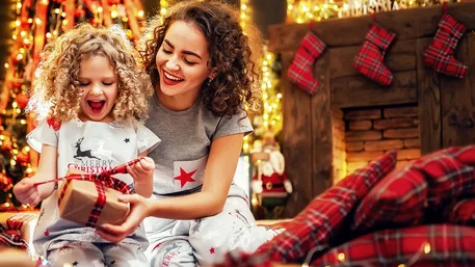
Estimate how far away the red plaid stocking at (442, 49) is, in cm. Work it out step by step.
Edge pixels: (446, 12), (447, 75)
True size ≈ 39.1 cm
Size in pixels = √((447 - 446)² + (75 - 12)²) = 63 px
Focal length ≈ 700 px
Distance = focal length · true size / size in pixels = 700 · 39.1 / 63 = 434.4 cm
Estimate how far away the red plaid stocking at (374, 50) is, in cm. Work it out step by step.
Edge pixels: (375, 22), (375, 82)
True size ≈ 38.4 cm
Size in pixels = 82 - 22 = 60 px
Distance = focal length · true size / size in pixels = 700 · 38.4 / 60 = 448.0 cm
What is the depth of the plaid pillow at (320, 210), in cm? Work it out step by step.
Edge pixels: (275, 260), (396, 152)
True size ≈ 36.1 cm
Size in pixels = √((396 - 275)² + (260 - 152)²) = 162 px
Distance = focal length · true size / size in pixels = 700 · 36.1 / 162 = 156.0 cm
